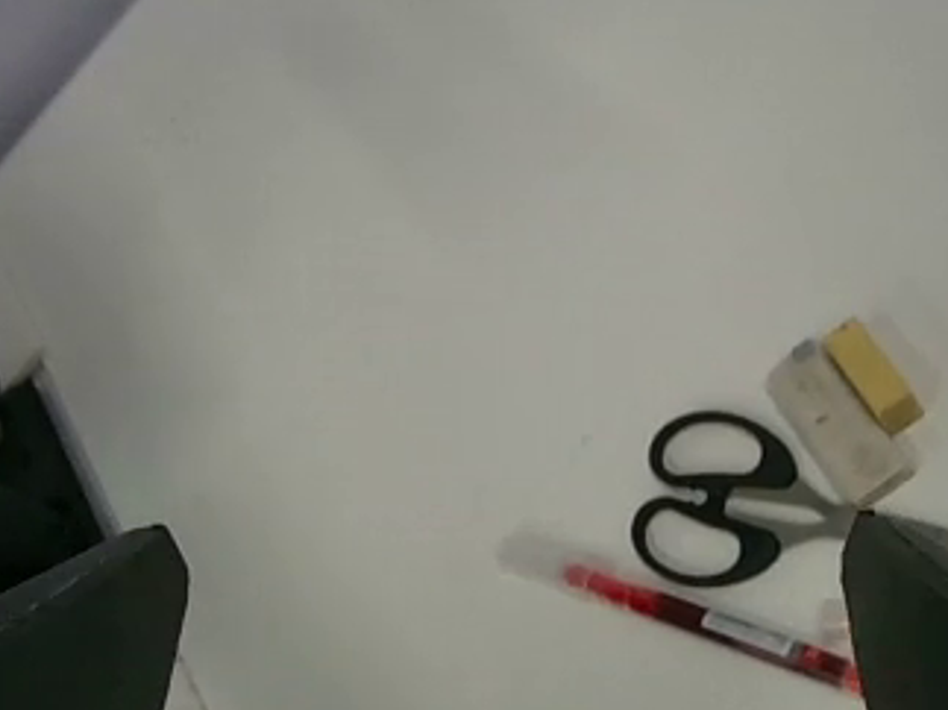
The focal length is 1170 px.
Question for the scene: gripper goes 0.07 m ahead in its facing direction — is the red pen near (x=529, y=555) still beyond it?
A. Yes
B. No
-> A. Yes
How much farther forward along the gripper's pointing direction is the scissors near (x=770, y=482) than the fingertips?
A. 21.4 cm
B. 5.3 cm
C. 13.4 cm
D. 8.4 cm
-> C. 13.4 cm
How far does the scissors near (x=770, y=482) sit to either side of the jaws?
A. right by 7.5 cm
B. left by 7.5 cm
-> A. right by 7.5 cm
